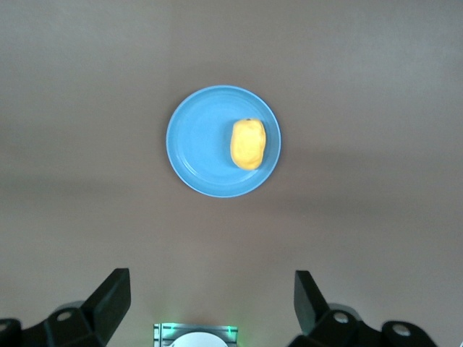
- How much is the width of the potato (meters)? Reply in plain English.
- It's about 0.060 metres across.
- Estimate the actual length of the potato. Answer in meters. Reply in plain English.
- I'd guess 0.088 metres.
